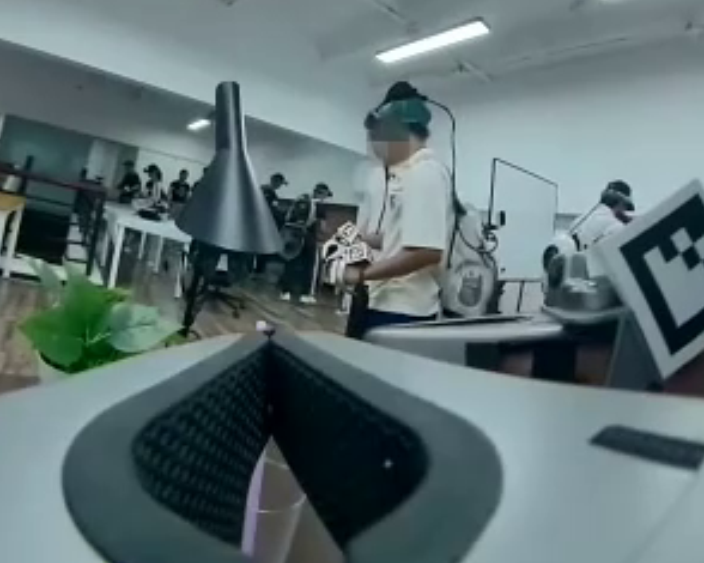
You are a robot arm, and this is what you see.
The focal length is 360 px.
[request] Tell me if the point at (317, 39) is farther away than the point at (592, 61).
[reply] Yes
[request] From where this photo was taken, how far away is the point at (422, 56)? Say it as you would aloud.
[reply] Three hundred eighty-two centimetres
[request] What's the distance to the point at (209, 327) from the camera position? Say it as you would aloud.
[reply] Two hundred ninety-six centimetres
[request] At what distance from the camera does the point at (561, 89) appear? Say it as you would aloud.
[reply] Three hundred thirty-nine centimetres
[request] What is the distance between the camera and the point at (262, 305)? Say it as you would aloud.
[reply] Four hundred two centimetres
[request] How far away does the point at (379, 27) sit from the point where this was shot? Say it as you would aloud.
[reply] Three hundred thirty-five centimetres
[request] Tell me how far it is between the point at (262, 305) and the point at (209, 327). Say it as you would aloud.
[reply] One hundred nine centimetres
